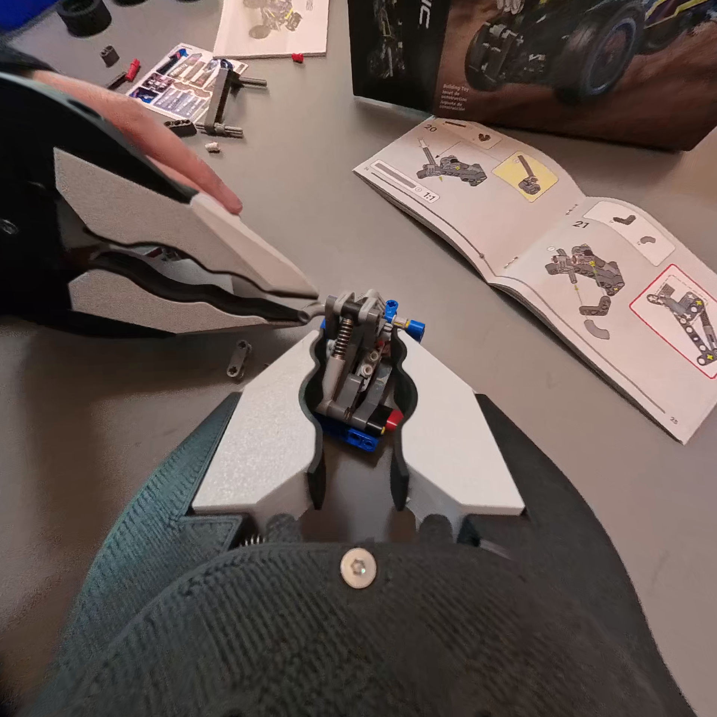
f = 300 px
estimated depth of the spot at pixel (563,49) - 19 centimeters.
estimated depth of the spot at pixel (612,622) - 5 centimeters.
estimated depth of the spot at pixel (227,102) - 26 centimeters.
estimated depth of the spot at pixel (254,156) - 24 centimeters.
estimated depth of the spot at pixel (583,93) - 20 centimeters.
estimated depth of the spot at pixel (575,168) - 22 centimeters.
